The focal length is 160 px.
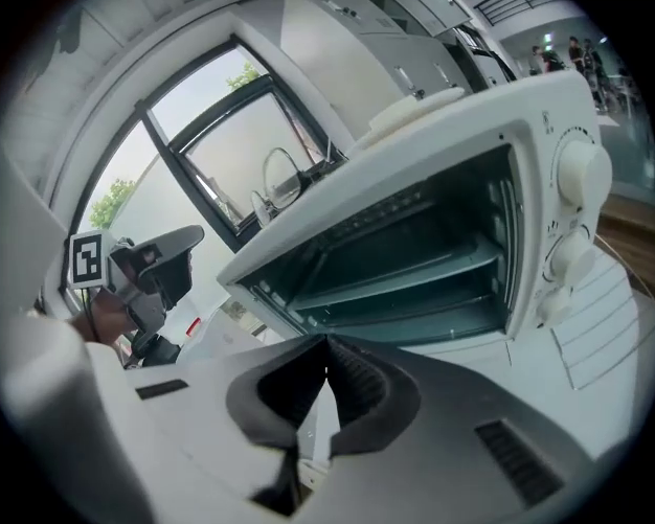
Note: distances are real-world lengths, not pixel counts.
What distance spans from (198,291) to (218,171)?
36.85 inches

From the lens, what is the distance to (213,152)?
841 millimetres

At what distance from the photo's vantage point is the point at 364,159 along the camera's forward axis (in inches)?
2.71

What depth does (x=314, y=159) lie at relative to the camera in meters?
1.185

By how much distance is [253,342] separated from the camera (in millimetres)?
840

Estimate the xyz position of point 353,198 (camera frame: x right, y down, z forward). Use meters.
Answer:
(0.014, -0.035, 0.083)

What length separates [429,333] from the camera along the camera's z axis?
20.2cm

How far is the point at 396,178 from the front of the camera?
0.228 ft

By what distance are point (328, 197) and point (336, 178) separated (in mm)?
12

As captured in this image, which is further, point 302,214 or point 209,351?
point 209,351

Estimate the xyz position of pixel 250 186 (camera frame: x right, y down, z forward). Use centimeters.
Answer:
(-59.7, -58.3, 108.0)

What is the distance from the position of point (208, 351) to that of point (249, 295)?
623 mm

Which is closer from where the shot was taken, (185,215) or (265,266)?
(265,266)

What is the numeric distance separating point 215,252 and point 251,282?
1003 millimetres

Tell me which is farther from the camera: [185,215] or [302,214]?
[185,215]

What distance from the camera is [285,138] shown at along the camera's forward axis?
3.322ft

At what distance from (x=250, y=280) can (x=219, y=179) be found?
3.875ft

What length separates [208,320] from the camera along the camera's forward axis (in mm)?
675

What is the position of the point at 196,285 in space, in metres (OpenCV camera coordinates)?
(-1.015, 0.185, 1.011)

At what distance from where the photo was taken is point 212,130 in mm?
751

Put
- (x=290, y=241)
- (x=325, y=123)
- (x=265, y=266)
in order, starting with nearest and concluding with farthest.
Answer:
(x=290, y=241)
(x=265, y=266)
(x=325, y=123)

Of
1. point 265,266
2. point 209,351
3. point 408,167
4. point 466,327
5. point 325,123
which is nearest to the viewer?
point 408,167

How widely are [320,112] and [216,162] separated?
80.9cm
